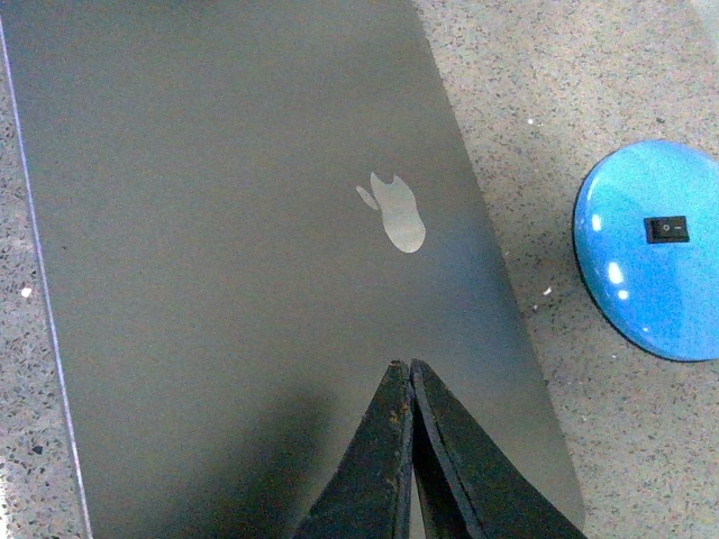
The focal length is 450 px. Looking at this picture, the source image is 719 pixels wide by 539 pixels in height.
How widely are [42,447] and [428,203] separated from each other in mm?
197

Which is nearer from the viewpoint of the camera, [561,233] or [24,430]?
[24,430]

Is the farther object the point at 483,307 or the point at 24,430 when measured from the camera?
the point at 483,307

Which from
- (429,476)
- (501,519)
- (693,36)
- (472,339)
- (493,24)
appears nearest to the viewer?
(501,519)

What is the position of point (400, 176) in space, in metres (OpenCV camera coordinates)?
(0.021, -0.052, 0.238)

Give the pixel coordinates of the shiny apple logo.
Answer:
(393, 215)

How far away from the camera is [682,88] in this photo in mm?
321

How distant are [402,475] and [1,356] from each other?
160 millimetres

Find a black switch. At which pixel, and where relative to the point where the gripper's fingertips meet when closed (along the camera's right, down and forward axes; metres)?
(669,230), offset (0.162, -0.047, 0.143)

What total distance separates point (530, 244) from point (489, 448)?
210 millimetres

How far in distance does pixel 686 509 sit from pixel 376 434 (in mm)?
266

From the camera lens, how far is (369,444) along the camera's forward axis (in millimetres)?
71

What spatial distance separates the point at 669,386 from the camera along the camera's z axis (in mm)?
260

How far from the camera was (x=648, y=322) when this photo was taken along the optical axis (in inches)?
9.82

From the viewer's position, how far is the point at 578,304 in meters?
0.258

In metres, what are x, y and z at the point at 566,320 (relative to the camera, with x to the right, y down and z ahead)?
(0.118, 0.026, 0.254)

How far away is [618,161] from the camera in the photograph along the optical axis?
0.899ft

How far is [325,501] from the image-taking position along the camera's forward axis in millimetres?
61

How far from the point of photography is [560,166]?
0.914ft
